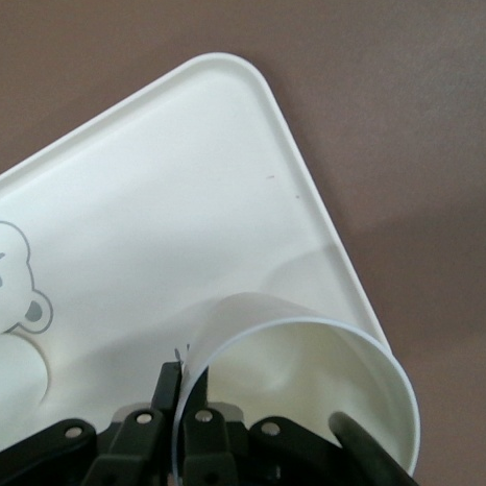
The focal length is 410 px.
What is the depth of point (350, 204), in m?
0.227
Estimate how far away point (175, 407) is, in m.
0.133
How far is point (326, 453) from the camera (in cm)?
9.9
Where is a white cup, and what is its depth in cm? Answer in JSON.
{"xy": [281, 360], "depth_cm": 21.7}
